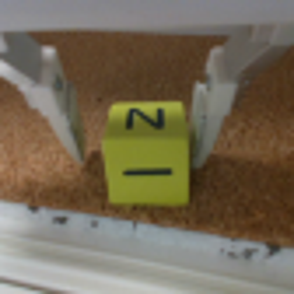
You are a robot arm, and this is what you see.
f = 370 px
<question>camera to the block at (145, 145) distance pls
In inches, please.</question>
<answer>5.8 inches.</answer>
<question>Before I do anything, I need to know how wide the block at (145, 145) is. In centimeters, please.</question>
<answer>3.3 centimeters.</answer>
